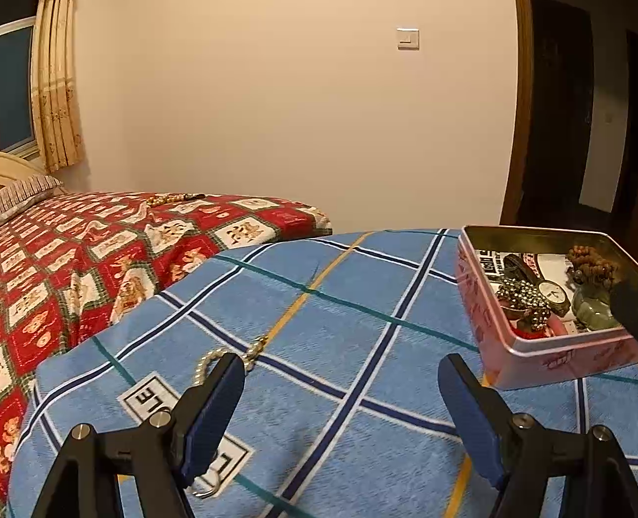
<question>In this picture, how far from the camera is the spot at [348, 337]? Answer in cm.</question>
<answer>21.6 centimeters</answer>
<question>Estimate the extra distance from the camera to the spot at [488, 192] compared with the spot at [437, 256]. Answer in cm.</question>
<answer>81.4 centimeters</answer>
<question>Can you tell how much farther the camera is from the spot at [354, 219] than from the spot at [474, 48]? Answer in cm.</question>
<answer>58.7 centimeters</answer>
<question>Give the depth of the spot at [282, 96] relative to the camera. Answer in cm.</question>
<answer>127.7 centimeters</answer>
<question>Find the distance between the spot at [343, 30] and the camera. Answer in cm.</question>
<answer>102.1 centimeters</answer>
<question>Judging from the image, how far is the spot at [488, 192] from the spot at [474, 48]? Answer in cm.</question>
<answer>61.2 centimeters</answer>
